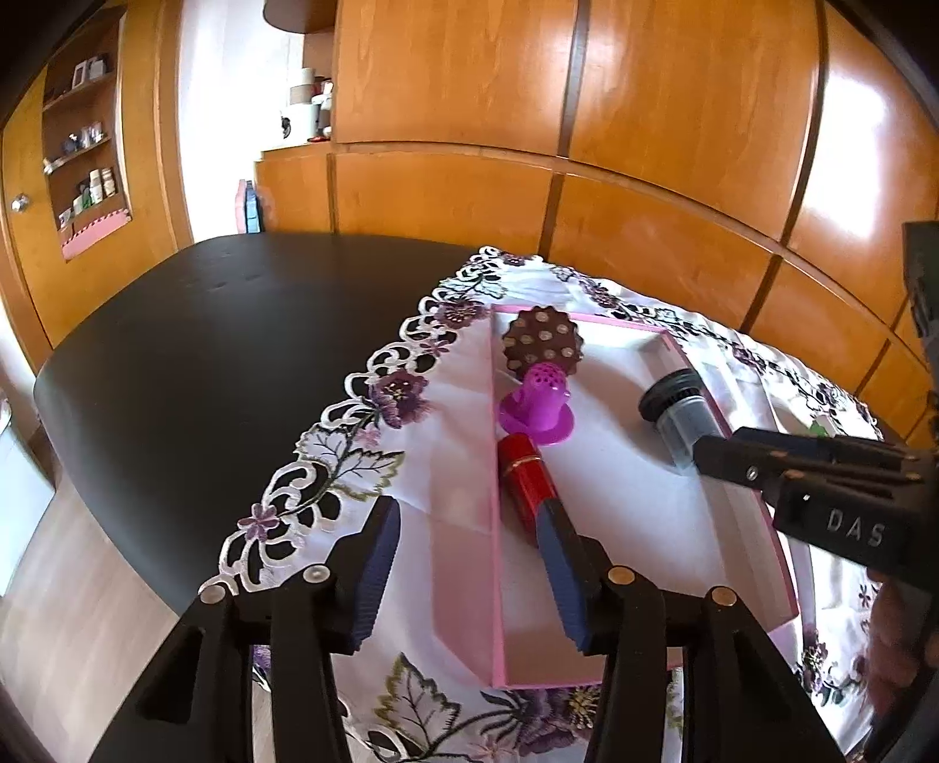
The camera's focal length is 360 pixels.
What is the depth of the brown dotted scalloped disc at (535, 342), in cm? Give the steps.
Actual span ≈ 6.1 cm
Opposite edges: (503, 346), (581, 337)
Span in the image = √((581 − 503)² + (346 − 337)²) = 79 px
Depth = focal length × actual span / span in the image = 360 × 6.1 / 79 = 27.8 cm
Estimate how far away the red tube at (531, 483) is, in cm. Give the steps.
Actual span ≈ 2.6 cm
Opposite edges: (508, 494), (550, 475)
Span in the image = √((550 − 508)² + (494 − 475)²) = 46 px
Depth = focal length × actual span / span in the image = 360 × 2.6 / 46 = 20.3 cm
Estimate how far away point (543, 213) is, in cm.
48.6
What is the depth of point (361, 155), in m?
0.479
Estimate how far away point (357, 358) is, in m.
0.306
